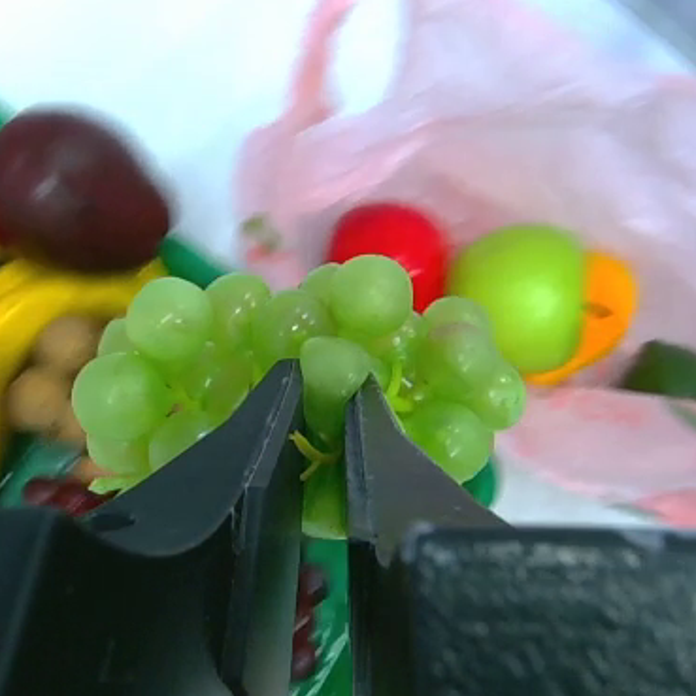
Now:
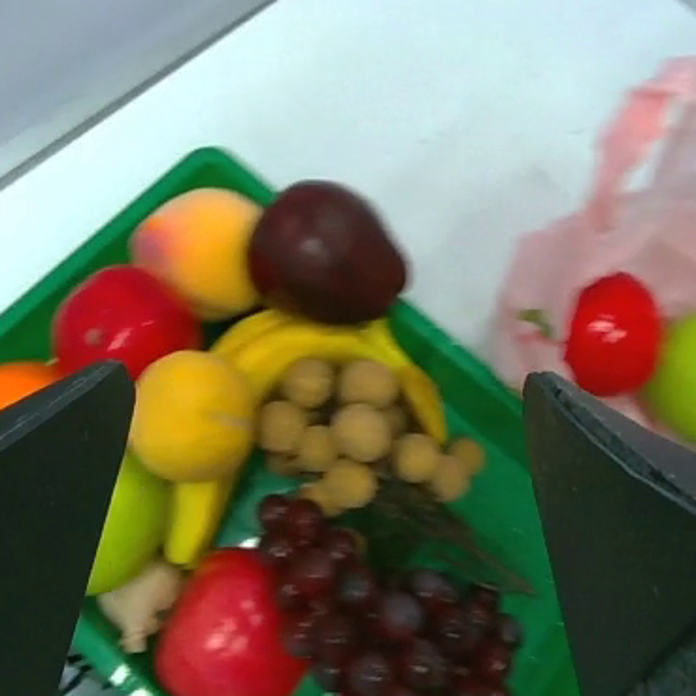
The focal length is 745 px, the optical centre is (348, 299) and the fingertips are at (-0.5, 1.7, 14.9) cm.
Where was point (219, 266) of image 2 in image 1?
out of view
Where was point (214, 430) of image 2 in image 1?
out of view
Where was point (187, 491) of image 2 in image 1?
out of view
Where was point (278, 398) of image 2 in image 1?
[32, 368]
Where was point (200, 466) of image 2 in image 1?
out of view
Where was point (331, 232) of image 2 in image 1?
[69, 171]
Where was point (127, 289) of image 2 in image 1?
out of view
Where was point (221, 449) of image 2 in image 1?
out of view
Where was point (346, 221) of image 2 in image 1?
[85, 157]
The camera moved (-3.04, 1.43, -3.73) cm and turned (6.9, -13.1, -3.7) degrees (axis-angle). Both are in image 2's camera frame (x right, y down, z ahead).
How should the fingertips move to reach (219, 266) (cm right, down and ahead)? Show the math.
Same point in image 1: out of view, so can't triangulate
Depth by eye ≈ 40.7 cm
Right of the camera = (x - centre x) × depth / focal length = (219 - 348) × 40.7 / 745 = -7.0 cm
Down from the camera = (y - centre y) × depth / focal length = (266 - 299) × 40.7 / 745 = -1.8 cm
From the fingertips = (right, down, depth) - fingertips = (-7.0, -1.8, 40.7) - (-0.5, 1.7, 14.9) = (-6.5, -3.5, 25.8) cm
Would closing now pinch that exact spot? no
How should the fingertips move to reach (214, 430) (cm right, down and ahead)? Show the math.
Same point in image 1: out of view, so can't triangulate
Depth by eye ≈ 32.6 cm
Right of the camera = (x - centre x) × depth / focal length = (214 - 348) × 32.6 / 745 = -5.9 cm
Down from the camera = (y - centre y) × depth / focal length = (430 - 299) × 32.6 / 745 = 5.7 cm
From the fingertips = (right, down, depth) - fingertips = (-5.9, 5.7, 32.6) - (-0.5, 1.7, 14.9) = (-5.4, 4.0, 17.7) cm
Would closing now pinch that exact spot? no
